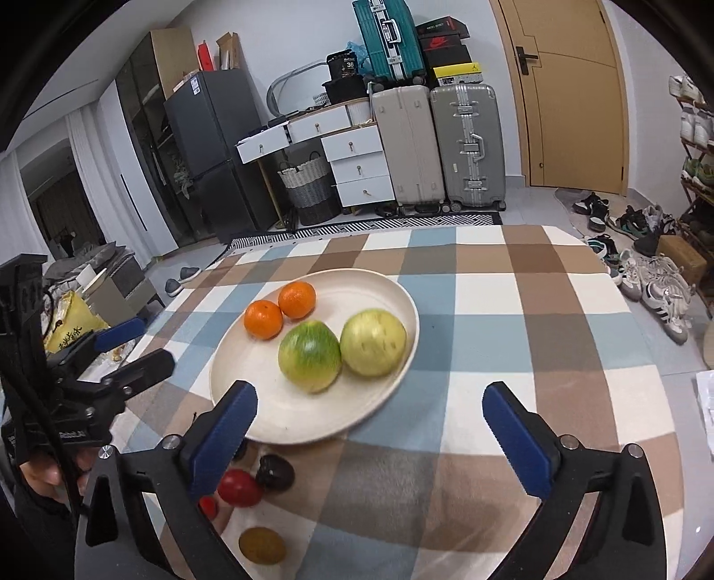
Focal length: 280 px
the spot at (459, 132) camera distance - 1.27 metres
the spot at (517, 195) distance from viewpoint - 1.68 metres
camera-to-spot at (569, 317) distance - 0.22 metres
Euclidean the spot at (395, 109)–the spot at (228, 209) - 1.60 metres
excess range of the spot at (228, 209) relative to the spot at (395, 109) - 0.76 metres
depth at the spot at (319, 163) - 1.77 metres
sensor-to-spot at (427, 350) distance - 0.24 metres
